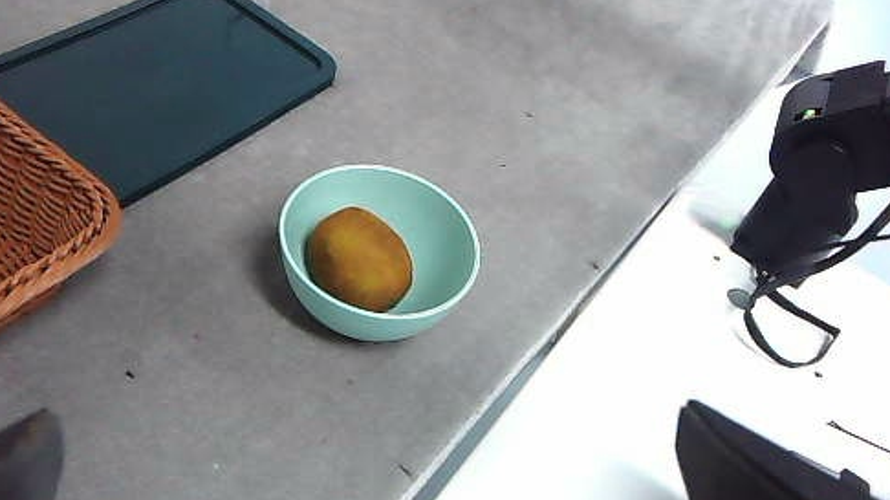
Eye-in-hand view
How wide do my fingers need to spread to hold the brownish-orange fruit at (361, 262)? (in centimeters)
Approximately 6.6 centimeters.
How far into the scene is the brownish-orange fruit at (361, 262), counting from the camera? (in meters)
Approximately 0.486 meters.
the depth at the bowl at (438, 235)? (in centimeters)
Approximately 52.7 centimeters.
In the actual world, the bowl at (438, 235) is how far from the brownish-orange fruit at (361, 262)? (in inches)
Approximately 2.6 inches.
